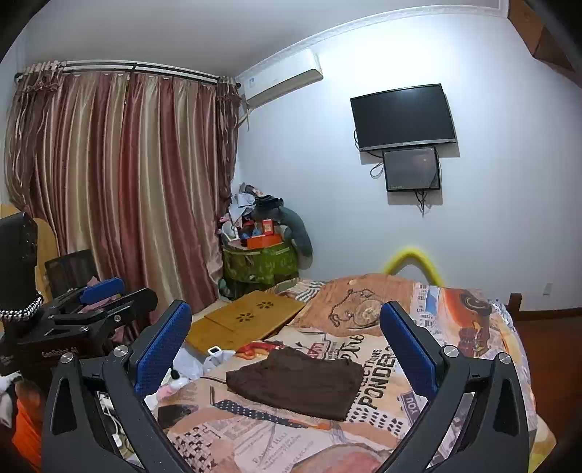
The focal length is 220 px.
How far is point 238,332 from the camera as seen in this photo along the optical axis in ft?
2.642

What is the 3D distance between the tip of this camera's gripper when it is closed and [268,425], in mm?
316

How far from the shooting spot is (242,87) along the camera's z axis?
2.020 m

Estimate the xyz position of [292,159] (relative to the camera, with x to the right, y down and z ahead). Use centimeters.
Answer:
(6.7, -71.7, 190.9)

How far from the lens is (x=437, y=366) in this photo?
0.203ft

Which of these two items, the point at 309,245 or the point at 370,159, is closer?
the point at 370,159

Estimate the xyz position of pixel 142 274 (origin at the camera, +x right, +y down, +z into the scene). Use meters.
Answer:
(-1.062, 0.253, 1.414)

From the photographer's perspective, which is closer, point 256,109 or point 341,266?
point 341,266

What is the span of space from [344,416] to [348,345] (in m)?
0.320

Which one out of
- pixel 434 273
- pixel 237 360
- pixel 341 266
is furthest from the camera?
pixel 341 266

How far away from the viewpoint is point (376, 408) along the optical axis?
297 millimetres

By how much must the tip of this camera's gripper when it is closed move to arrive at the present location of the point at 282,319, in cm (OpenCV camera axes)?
(-1.1, 29.1, 75.6)

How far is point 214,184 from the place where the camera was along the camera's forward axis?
6.759 feet

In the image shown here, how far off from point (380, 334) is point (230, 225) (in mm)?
1711

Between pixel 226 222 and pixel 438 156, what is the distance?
1868 millimetres

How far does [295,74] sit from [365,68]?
59.8cm

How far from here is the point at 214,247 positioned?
2.002m

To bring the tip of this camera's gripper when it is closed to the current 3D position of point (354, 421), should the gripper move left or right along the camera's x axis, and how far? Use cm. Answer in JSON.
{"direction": "right", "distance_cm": 11.7}

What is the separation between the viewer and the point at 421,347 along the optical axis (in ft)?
0.249

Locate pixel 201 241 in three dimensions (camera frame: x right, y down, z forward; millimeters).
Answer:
(-744, 7, 1902)

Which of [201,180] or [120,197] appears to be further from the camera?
[201,180]

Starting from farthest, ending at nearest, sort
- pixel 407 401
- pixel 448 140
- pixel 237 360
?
pixel 448 140
pixel 237 360
pixel 407 401

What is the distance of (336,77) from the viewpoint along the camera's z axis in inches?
57.47

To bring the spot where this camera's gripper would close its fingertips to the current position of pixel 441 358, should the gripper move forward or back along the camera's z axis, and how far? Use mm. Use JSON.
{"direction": "back", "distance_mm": 65}

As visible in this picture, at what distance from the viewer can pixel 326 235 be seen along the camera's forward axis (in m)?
1.854

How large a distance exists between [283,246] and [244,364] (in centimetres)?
140.7

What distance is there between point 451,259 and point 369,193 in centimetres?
79.7
